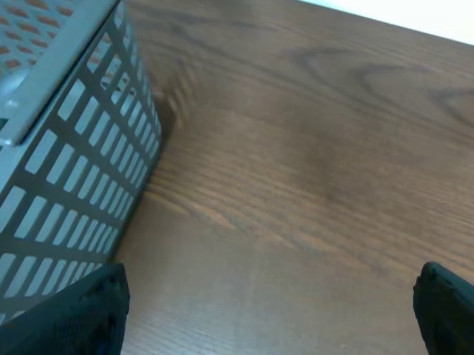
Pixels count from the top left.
The remaining forward travel before the fingers are even with the basket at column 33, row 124 is 9.2 centimeters.
To line the gripper up with the basket, it needs to move 11.4 centimeters left.
